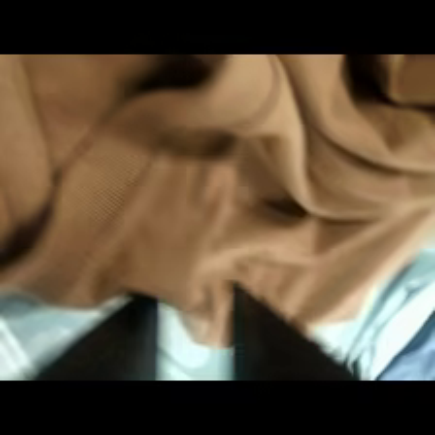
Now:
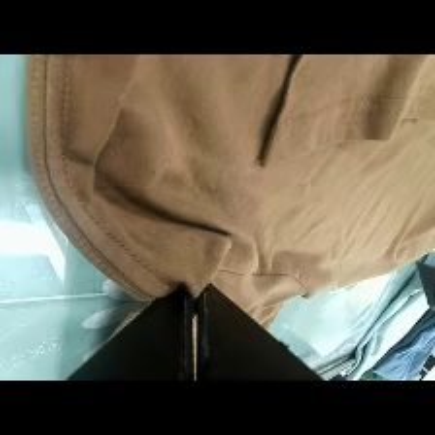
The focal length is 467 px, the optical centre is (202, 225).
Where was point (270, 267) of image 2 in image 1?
out of view
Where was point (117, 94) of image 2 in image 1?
out of view
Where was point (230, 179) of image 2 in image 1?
out of view
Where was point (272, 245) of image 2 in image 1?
out of view
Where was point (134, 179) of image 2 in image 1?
out of view
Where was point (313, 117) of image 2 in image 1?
out of view
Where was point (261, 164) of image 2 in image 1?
out of view
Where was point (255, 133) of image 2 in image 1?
out of view
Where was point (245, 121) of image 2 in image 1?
out of view
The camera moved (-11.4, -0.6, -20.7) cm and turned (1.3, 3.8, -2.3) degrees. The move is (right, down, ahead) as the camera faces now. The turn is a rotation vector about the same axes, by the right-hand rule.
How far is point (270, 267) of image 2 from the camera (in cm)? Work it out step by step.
Same point in image 1: out of view, so can't triangulate
Estimated depth ~ 30.5 cm
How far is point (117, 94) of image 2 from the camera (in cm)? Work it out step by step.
Same point in image 1: out of view, so can't triangulate
Estimated depth ~ 13.8 cm
